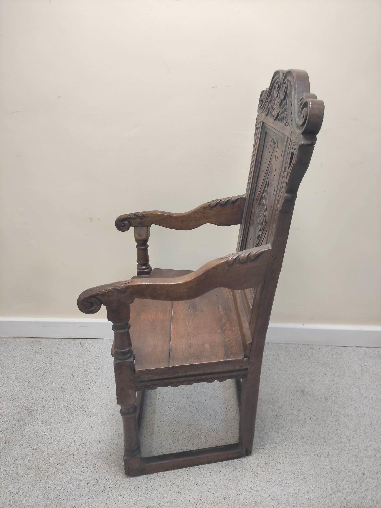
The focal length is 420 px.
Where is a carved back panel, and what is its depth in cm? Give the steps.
Position in the image: (276, 175)
Edges: (245, 350), (296, 71)
Apparent size = sqrt((296 - 245)^2 + (350 - 71)^2) = 284 px
True size: about 76.6 cm
Distance from the camera = focal length * true size / apparent size = 420 * 76.6 / 284 = 113.3 cm
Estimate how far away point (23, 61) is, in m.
1.52
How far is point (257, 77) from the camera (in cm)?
152.0
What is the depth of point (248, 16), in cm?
144.4
